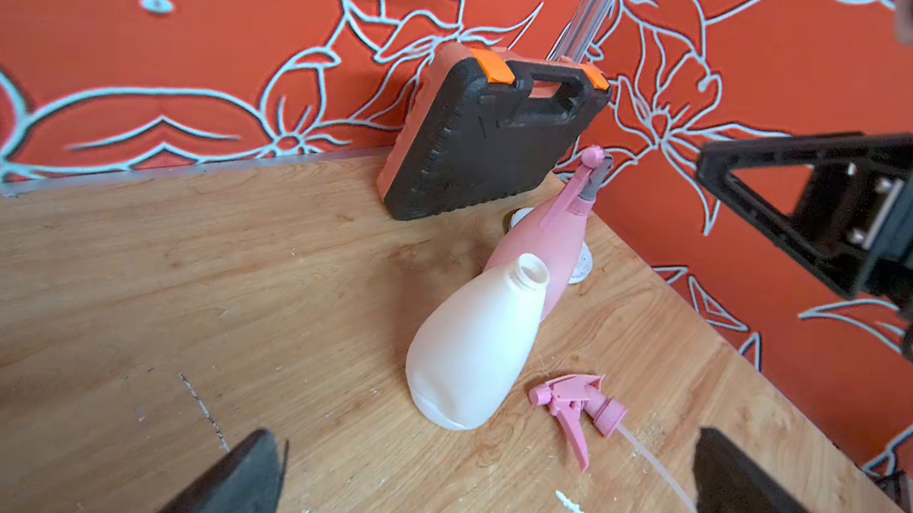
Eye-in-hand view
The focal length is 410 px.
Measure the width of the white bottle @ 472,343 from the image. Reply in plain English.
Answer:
Maybe 7.2 cm.
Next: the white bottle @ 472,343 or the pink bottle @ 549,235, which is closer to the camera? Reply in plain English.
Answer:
That's the white bottle.
